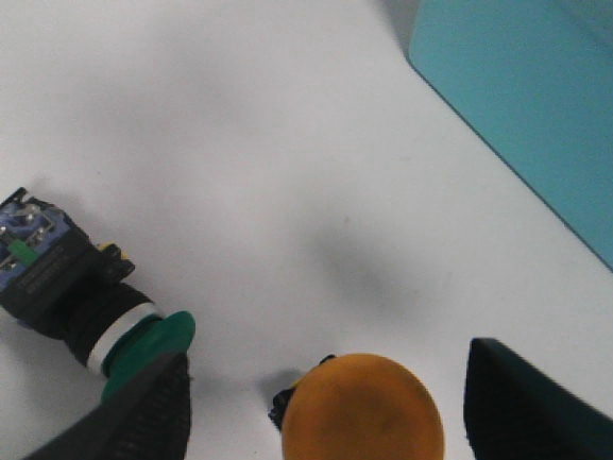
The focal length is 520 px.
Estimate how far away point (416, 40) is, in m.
0.24
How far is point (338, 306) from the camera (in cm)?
21.8
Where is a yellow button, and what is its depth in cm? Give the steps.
Pixel: (362, 432)
Edges: (282, 431), (442, 431)
Span in pixels = 442 − 282 = 160 px
Real span ≈ 3.9 cm
Depth = focal length × real span ÷ span in pixels = 520 × 3.9 ÷ 160 = 12.7 cm
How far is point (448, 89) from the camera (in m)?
0.24
